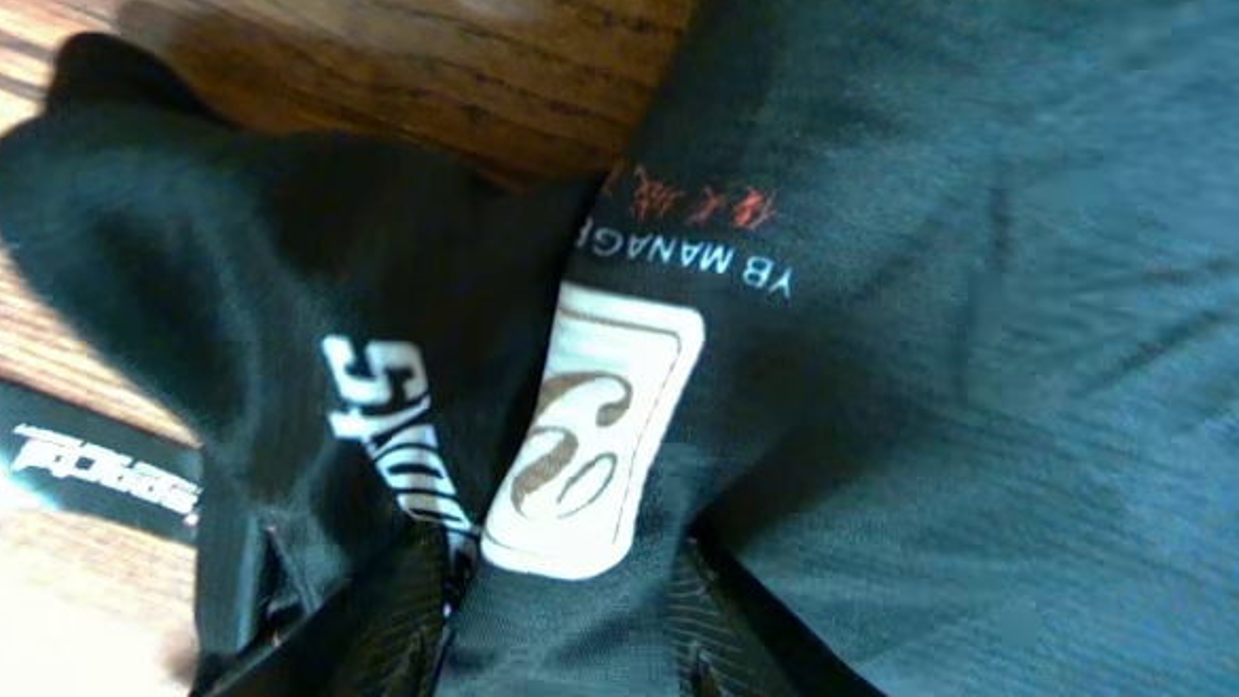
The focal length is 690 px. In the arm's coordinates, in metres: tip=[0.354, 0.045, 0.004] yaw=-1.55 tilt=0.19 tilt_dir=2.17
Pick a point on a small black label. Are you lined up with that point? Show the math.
Small black label: pixel (49, 456)
Where the gripper would land: (571, 490)
Offset right in the picture: about -0.095 m
Offset up in the picture: about -0.008 m, ignoring height (the point only appears above the landing spot because of the viewpoint)
Picture right, in the arm's axes = (cos(yaw), sin(yaw)) = (cos(-1.55), sin(-1.55)) = (0.021, -1.000)
Picture up, in the arm's axes = (-sin(yaw), cos(yaw)) = (1.000, 0.021)
Move = offset right * picture right + offset up * picture up = -0.095 * (0.021, -1.000) + (-0.008) * (1.000, 0.021) = (-0.010, 0.095) m
Target = tip + move = (0.354, 0.045) + (-0.010, 0.095) = (0.344, 0.140) m
Distance to move = sqrt((-0.010)^2 + 0.095^2) = 0.096 m
Lined up (within 0.02 m)? 0.096 >= 0.02, so no
